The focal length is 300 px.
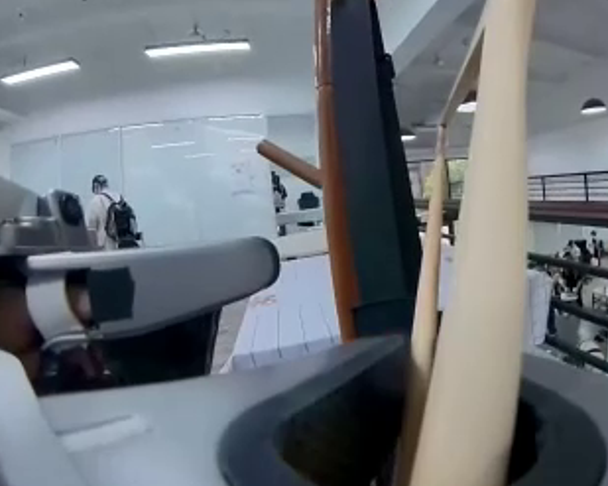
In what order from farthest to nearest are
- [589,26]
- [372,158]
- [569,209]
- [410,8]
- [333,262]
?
[589,26]
[410,8]
[569,209]
[333,262]
[372,158]

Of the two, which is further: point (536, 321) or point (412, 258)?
point (536, 321)

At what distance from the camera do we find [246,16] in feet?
11.44

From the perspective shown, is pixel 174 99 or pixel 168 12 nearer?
pixel 168 12

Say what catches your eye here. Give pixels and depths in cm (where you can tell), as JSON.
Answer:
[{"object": "hanger", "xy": [488, 209]}, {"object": "rack", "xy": [333, 50], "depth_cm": 23.1}]

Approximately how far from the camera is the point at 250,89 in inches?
166.22

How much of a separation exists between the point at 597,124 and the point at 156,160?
7.91 m

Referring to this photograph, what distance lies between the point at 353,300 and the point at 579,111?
6790mm

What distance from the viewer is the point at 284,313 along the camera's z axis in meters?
1.01

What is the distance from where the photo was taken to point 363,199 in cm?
23.1

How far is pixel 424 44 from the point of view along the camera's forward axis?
169.9 cm

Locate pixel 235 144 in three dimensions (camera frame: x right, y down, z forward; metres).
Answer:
(-1.033, -1.361, 4.301)

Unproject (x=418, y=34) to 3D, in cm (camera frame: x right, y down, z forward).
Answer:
(66.2, -138.9, 156.7)

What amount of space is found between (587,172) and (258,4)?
22.682 ft

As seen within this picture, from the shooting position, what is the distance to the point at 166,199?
171.04 inches

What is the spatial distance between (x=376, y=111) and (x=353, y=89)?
1.18 inches

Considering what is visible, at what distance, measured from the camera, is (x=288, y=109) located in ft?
14.06

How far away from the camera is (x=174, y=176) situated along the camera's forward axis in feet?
14.16
